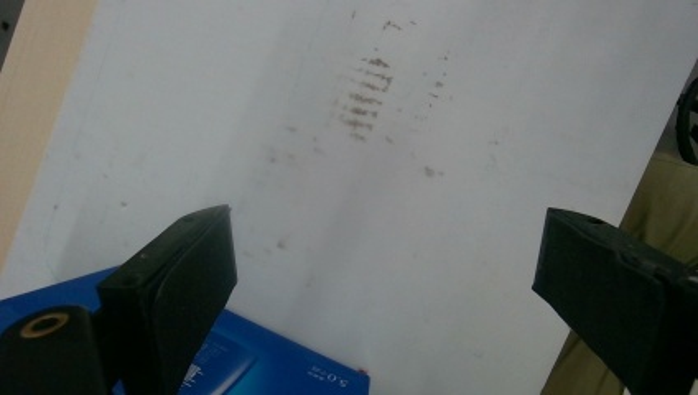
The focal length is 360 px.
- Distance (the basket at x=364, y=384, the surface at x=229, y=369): can't see any basket
